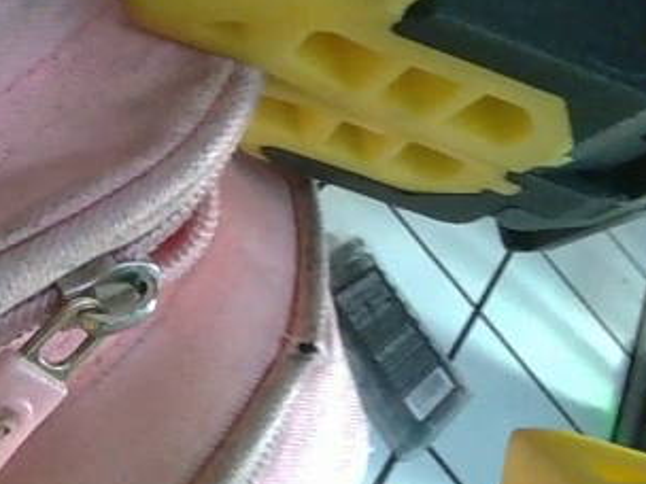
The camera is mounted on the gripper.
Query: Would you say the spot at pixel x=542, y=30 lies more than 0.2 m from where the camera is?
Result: No
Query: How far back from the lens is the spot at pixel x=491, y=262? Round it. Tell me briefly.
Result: Approximately 0.48 m.
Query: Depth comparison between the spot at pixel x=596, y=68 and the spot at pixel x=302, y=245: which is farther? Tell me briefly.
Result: That would be the spot at pixel x=302, y=245.
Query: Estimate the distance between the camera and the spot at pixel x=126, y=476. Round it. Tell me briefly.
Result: It's roughly 0.10 m from the lens.
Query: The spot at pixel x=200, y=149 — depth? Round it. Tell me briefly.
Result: The spot at pixel x=200, y=149 sits about 0.10 m away.
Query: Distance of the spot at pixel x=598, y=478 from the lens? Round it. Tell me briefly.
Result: Its depth is about 0.08 m.
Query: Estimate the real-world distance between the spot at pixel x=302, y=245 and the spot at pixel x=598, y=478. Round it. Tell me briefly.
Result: Close to 0.06 m.
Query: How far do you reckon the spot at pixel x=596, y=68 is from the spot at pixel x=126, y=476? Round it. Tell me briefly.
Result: It comes to 0.07 m.
